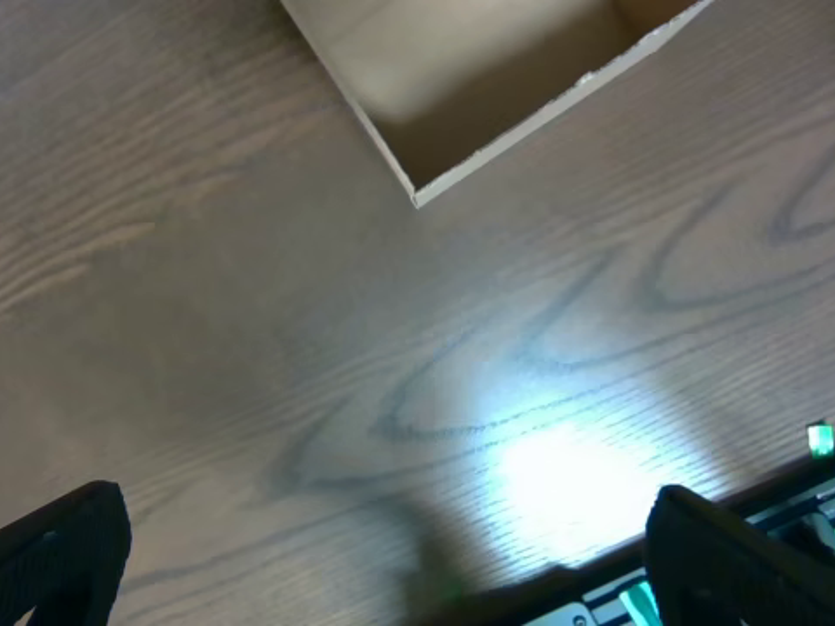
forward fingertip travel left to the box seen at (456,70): 0.35 meters
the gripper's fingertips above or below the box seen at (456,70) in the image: below
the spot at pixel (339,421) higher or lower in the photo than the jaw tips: higher
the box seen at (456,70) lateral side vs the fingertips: right
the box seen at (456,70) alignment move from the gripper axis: 0.05 meters right and 0.05 meters up
